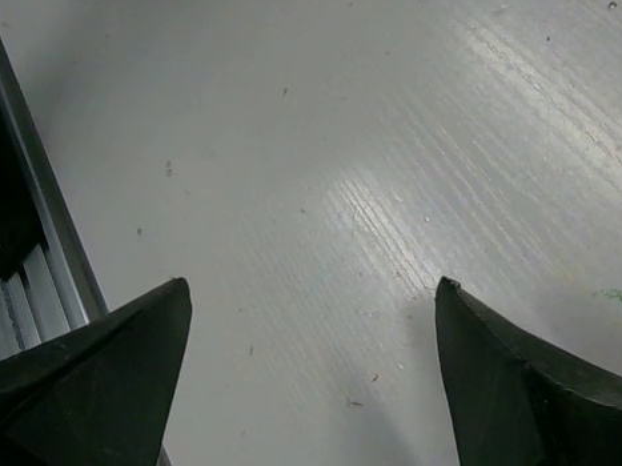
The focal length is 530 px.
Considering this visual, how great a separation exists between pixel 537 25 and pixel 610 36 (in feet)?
0.09

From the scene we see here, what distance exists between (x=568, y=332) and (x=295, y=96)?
0.16m

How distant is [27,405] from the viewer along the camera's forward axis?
0.07 meters

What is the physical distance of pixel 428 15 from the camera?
0.721 ft

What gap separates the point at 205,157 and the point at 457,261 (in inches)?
5.85

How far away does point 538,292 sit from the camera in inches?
7.17

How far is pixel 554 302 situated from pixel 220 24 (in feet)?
0.73

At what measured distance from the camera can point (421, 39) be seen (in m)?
0.22

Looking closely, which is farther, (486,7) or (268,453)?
(268,453)

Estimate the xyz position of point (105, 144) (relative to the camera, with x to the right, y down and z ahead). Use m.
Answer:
(-0.129, -0.056, 0.333)

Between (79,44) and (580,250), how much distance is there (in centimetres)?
34.3

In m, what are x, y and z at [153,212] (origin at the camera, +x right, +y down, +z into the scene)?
(-0.089, -0.012, 0.300)

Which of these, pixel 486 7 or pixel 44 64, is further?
pixel 44 64

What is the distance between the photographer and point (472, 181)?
200mm

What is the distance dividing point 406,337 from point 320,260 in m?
0.05

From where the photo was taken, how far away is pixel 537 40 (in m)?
0.19

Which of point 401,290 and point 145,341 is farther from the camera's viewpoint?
point 401,290

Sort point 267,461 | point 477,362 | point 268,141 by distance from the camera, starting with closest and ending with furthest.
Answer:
point 477,362 < point 267,461 < point 268,141

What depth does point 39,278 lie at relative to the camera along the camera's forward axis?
13.80 inches

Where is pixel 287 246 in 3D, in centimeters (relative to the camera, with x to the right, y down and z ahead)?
(-1.1, 0.6, 24.5)

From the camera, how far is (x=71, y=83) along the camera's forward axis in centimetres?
36.3

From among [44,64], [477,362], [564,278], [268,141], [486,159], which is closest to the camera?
[477,362]

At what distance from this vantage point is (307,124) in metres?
0.25
